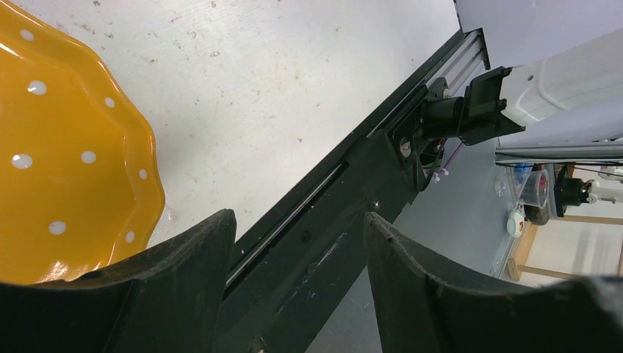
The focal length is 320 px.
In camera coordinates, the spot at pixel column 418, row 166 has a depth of 52.1 cm.
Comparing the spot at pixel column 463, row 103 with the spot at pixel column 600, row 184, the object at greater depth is the spot at pixel column 600, row 184.
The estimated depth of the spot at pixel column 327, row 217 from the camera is 39.4 cm.
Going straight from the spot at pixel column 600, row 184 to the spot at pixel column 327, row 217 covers 139.9 cm.
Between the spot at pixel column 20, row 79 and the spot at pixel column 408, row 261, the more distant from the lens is the spot at pixel column 20, row 79.
